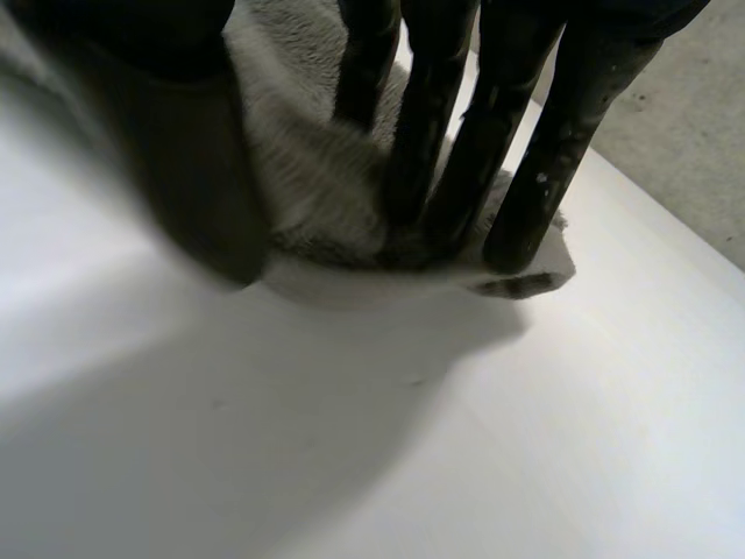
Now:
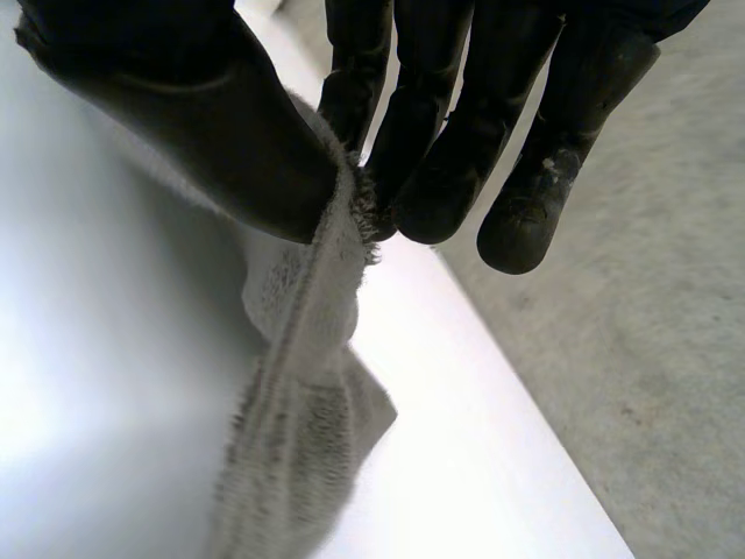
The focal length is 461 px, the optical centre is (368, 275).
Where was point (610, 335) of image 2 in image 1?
out of view
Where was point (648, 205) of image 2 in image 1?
out of view
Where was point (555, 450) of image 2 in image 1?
[725, 265]
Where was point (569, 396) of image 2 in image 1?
[728, 197]
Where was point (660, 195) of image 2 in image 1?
out of view
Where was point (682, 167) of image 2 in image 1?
out of view
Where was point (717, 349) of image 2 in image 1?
out of view
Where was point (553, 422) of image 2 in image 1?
[710, 236]
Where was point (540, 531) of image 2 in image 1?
out of view
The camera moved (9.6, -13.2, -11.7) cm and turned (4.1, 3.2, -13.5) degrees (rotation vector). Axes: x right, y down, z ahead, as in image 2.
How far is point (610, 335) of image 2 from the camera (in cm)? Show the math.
In image 1: out of view, so can't triangulate
Estimated depth ≈ 62.7 cm
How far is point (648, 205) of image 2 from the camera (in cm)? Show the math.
In image 1: out of view, so can't triangulate
Estimated depth ≈ 59.0 cm
